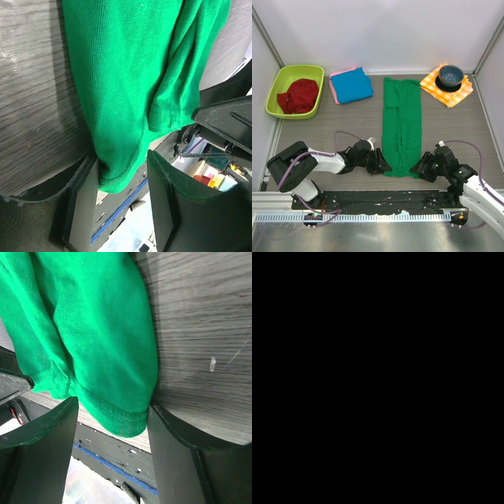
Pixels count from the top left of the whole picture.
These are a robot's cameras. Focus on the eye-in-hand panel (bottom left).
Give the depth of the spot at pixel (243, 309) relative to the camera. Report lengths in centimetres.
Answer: The estimated depth of the spot at pixel (243, 309) from the camera is 8.2 centimetres.
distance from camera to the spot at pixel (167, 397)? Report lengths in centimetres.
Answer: From the lens, the spot at pixel (167, 397) is about 13.5 centimetres away.
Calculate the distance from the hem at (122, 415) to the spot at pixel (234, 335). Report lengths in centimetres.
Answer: From the hem at (122, 415) to the spot at pixel (234, 335) it is 8.1 centimetres.
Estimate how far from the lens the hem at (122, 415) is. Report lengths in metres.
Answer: Relative to the camera, the hem at (122, 415) sits at a depth of 0.138 metres.
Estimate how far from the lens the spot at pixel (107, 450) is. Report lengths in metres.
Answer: From the lens, the spot at pixel (107, 450) is about 0.253 metres away.
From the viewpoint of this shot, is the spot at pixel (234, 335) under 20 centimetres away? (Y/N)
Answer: Y
